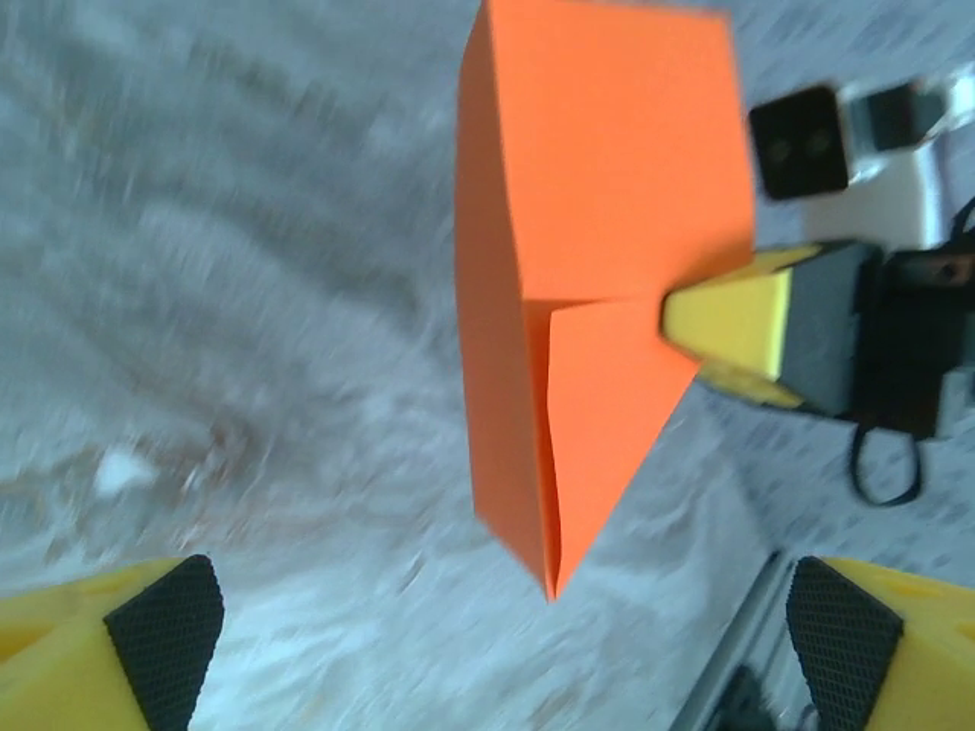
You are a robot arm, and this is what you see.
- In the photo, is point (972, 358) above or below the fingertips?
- above
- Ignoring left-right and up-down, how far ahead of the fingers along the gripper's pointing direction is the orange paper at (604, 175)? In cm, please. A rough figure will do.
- 13 cm
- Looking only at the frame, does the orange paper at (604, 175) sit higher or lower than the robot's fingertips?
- higher
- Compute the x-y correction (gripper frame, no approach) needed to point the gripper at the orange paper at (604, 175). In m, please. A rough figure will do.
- right 0.03 m and up 0.04 m
